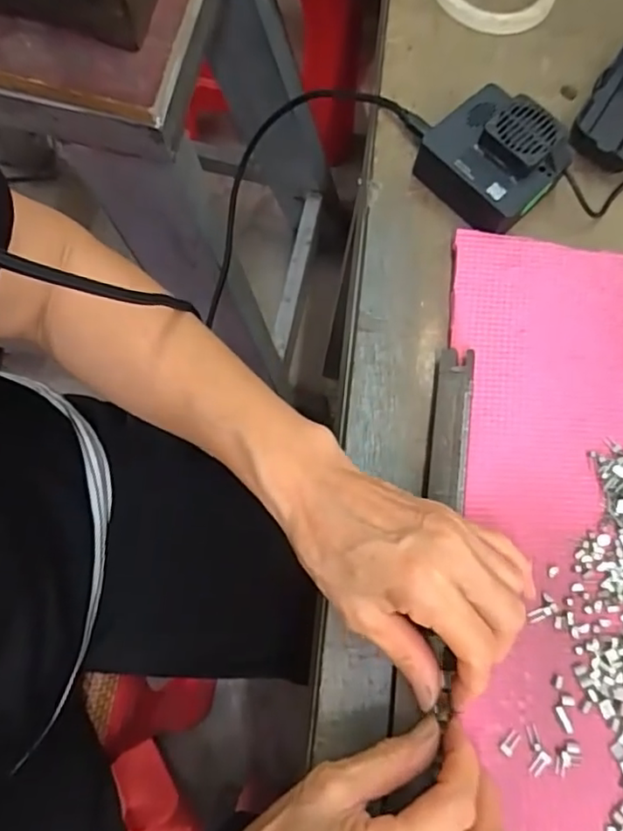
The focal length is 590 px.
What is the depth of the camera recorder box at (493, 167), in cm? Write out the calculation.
Edges: (538, 104), (446, 206)
Real span ≈ 8.9 cm
Span in pixels = √((538 - 446)² + (206 - 104)²) = 137 px
Distance = focal length · real span / span in pixels = 590 · 8.9 / 137 = 38.3 cm
